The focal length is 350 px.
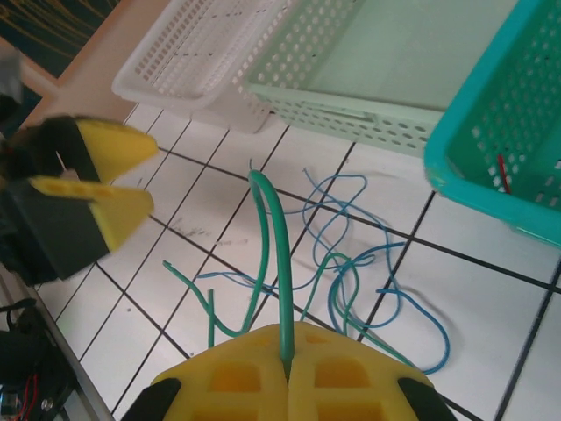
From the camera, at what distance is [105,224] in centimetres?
19.6

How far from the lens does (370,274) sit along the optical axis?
0.30 m

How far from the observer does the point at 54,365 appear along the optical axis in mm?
435

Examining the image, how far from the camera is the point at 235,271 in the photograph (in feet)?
1.22

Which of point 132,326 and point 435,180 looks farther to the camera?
point 132,326

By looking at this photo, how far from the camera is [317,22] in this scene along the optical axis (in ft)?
1.37

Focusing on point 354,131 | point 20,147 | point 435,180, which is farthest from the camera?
point 354,131

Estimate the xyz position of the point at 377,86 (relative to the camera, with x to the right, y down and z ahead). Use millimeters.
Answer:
(108, -143, 385)

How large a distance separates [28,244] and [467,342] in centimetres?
28.6

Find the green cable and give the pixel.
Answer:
[284, 280]

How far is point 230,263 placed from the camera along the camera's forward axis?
0.38 m

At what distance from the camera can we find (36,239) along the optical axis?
0.19 m

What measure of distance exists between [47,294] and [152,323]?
0.26m

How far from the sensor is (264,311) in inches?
13.06

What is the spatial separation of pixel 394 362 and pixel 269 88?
321mm

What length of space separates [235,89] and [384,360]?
35.1cm

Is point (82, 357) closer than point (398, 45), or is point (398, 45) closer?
point (398, 45)

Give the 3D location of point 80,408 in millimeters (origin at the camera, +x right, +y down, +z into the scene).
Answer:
(-230, 223, 394)
